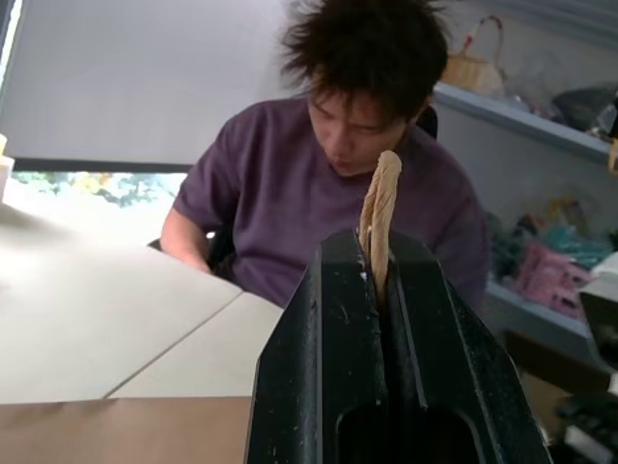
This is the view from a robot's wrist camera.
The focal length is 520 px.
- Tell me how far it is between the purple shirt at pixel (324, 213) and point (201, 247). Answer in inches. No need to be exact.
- 9 in
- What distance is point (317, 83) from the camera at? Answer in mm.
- 690 mm
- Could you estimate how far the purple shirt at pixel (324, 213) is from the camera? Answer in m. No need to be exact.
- 0.85 m
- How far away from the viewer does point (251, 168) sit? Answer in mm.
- 887 mm
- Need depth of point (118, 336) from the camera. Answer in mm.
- 461 mm
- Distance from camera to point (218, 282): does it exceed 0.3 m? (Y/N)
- Y
